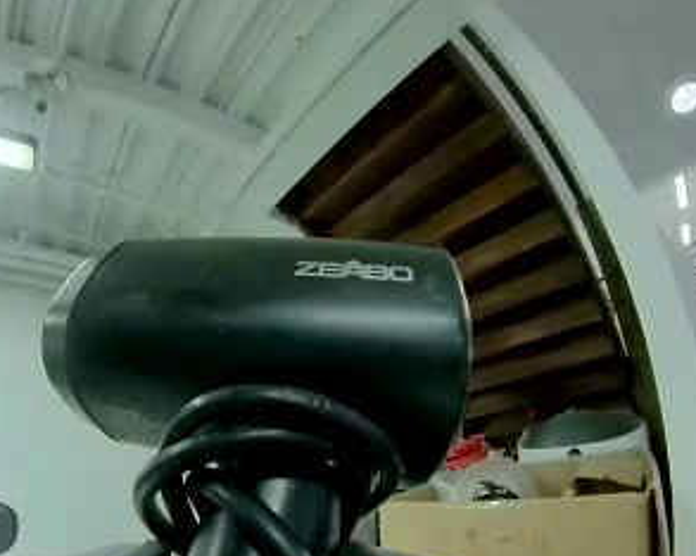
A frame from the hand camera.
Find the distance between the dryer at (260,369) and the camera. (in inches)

Approx. 3.3 in

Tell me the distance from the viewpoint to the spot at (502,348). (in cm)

Approx. 226.7 cm

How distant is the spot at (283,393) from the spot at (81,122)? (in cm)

Approx. 213.6 cm

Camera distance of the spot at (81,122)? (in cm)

Approx. 152.3 cm

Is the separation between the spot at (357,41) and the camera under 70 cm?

Nope

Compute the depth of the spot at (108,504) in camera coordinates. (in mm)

Approx. 1637 mm

